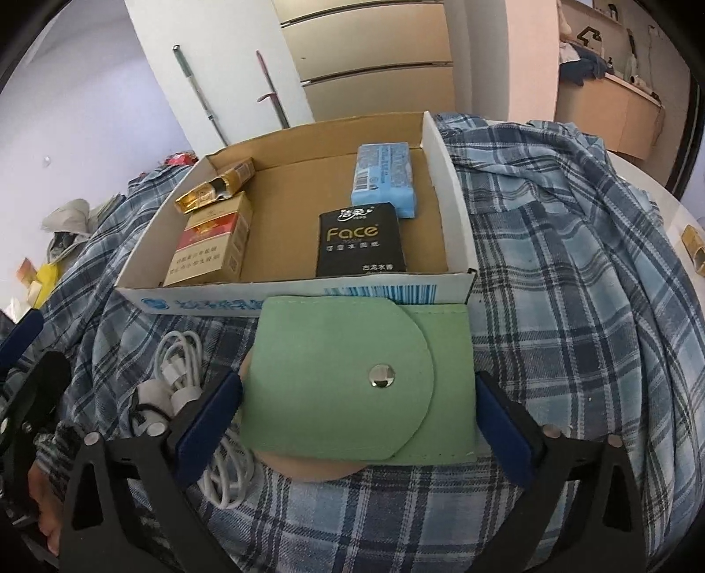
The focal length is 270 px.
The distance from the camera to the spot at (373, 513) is 3.5 inches.
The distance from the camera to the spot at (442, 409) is 3.7 inches.
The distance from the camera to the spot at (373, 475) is 3.8 inches.
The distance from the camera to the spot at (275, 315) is 4.8 inches.
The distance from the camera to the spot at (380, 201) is 6.6 inches.
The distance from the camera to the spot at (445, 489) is 3.5 inches.
